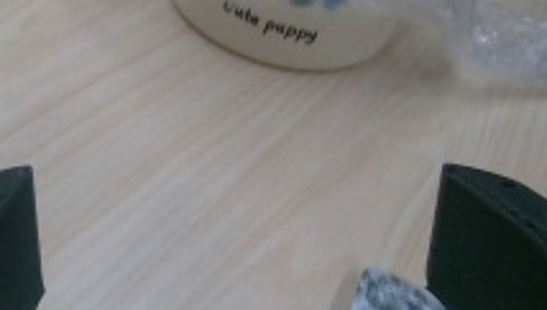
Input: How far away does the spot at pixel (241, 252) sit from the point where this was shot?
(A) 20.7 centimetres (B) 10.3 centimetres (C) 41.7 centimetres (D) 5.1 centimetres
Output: A
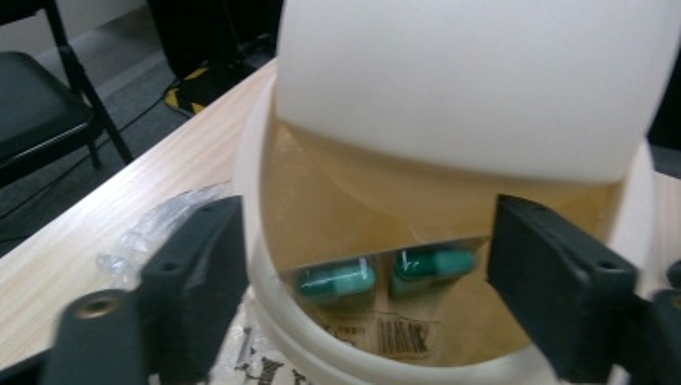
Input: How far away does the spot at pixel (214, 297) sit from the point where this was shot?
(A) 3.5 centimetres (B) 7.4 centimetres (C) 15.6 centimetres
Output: B
